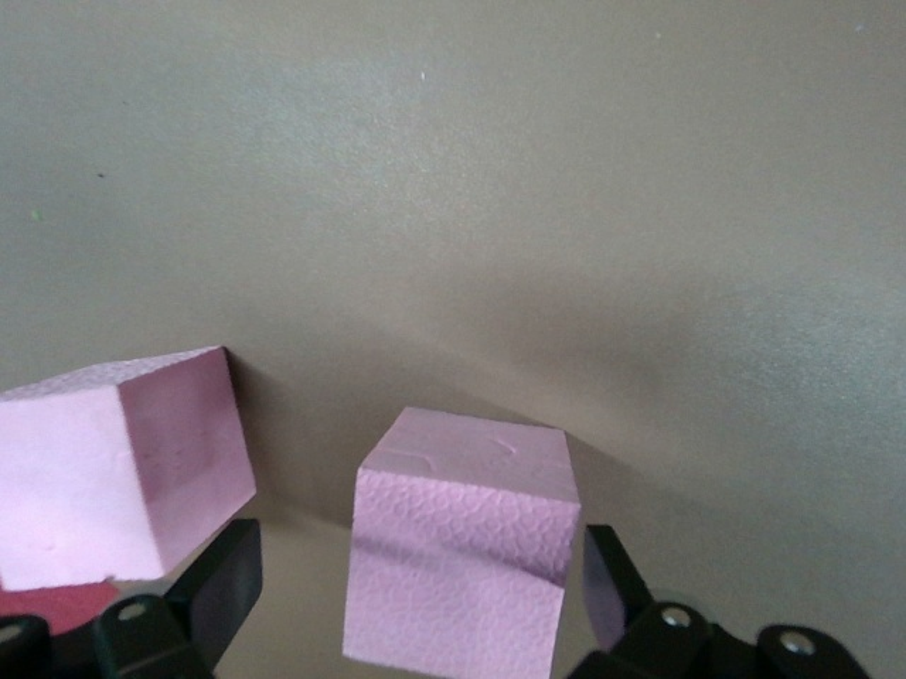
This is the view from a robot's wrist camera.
What translation, sideways and vertical only, points the jaws at the pink block near (467, 501), in centimetres? Digits only. Count right and down as positive.

+1.3, -2.2

